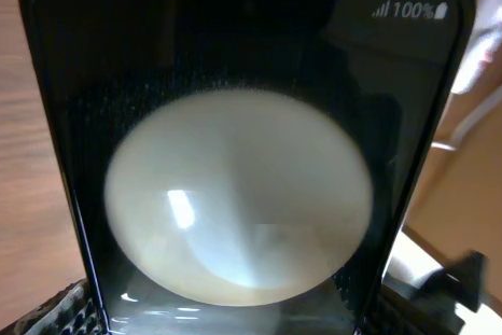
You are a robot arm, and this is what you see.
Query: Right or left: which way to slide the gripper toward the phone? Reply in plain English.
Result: My answer: right.
